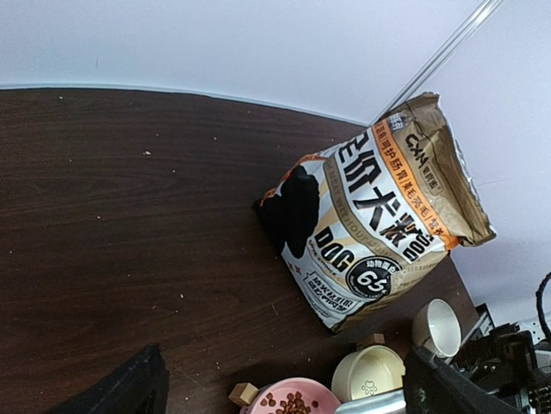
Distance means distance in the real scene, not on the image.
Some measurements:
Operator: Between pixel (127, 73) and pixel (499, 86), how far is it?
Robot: Approx. 37.6 in
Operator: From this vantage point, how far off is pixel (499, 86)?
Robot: Approx. 24.4 in
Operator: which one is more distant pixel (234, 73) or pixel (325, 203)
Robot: Pixel (234, 73)
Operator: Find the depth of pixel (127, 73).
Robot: Approx. 18.7 in
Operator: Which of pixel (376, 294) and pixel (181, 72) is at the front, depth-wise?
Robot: Pixel (376, 294)
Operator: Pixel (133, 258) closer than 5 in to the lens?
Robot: Nope
